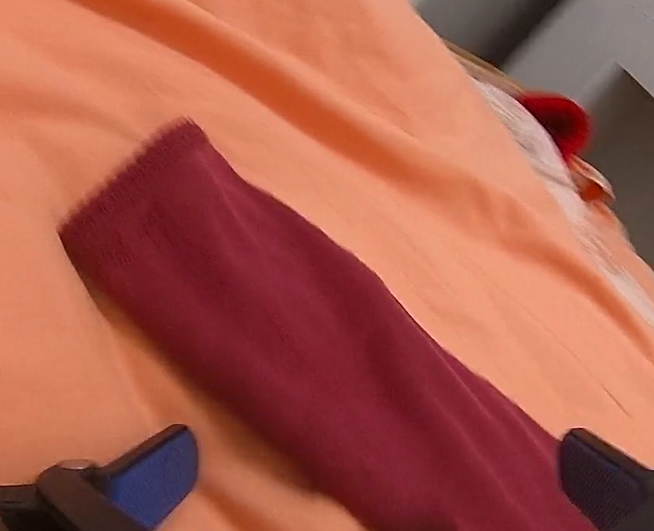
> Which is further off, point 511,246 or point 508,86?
point 508,86
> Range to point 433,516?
16.3 cm
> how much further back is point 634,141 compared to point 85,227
177.0 cm
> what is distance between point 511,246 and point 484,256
3.5 cm
